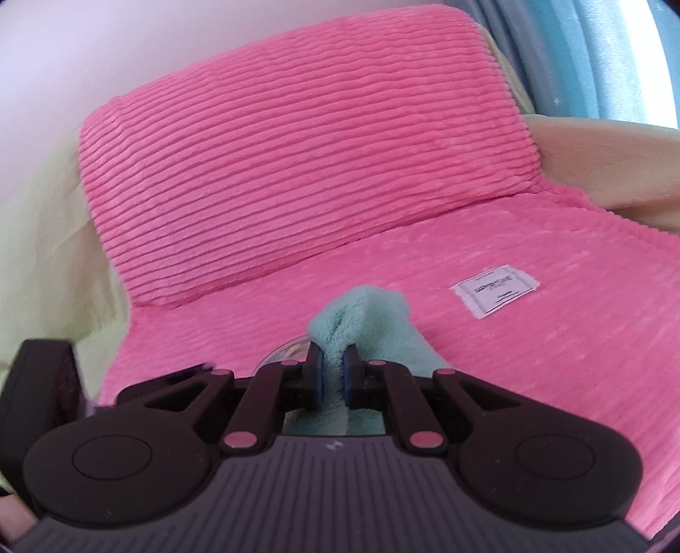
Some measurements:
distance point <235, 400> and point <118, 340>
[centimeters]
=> About 64.9 cm
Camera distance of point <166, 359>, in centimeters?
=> About 41.2 cm
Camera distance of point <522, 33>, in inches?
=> About 19.0 in
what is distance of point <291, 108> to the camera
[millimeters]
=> About 492 mm
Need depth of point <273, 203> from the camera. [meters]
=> About 0.523 m
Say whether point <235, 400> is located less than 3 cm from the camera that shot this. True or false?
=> False
